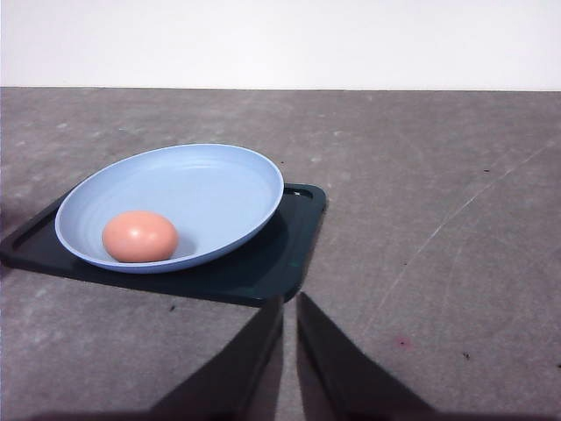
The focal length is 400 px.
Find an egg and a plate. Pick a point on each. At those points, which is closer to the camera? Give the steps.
Egg: pixel (137, 236), depth: about 29.5 cm
Plate: pixel (219, 192), depth: about 39.9 cm
Comparison: 29.5 < 39.9
Closer to the camera: egg
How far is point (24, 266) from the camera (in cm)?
32.5
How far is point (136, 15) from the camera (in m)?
0.700
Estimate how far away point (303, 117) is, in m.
0.594
